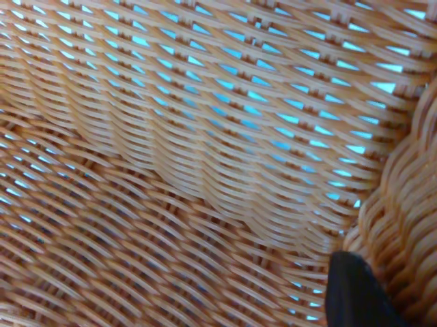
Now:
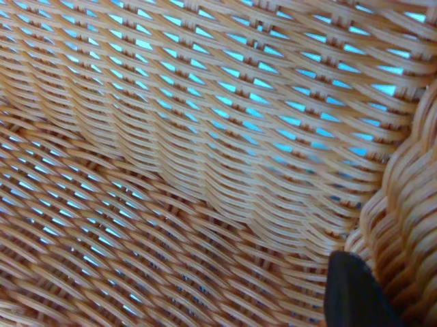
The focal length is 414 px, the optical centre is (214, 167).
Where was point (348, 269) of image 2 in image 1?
on the gripper
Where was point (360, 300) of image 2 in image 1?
on the gripper
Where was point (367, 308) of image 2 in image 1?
on the gripper
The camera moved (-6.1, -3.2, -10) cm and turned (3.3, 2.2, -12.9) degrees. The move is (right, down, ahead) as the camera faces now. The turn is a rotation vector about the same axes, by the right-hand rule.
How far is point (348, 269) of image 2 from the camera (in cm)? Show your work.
Match in image 1: it moves with the camera, so can't triangulate
Depth ≈ 10.7 cm
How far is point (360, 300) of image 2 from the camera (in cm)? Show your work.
Match in image 1: it moves with the camera, so can't triangulate
Depth ≈ 9.5 cm
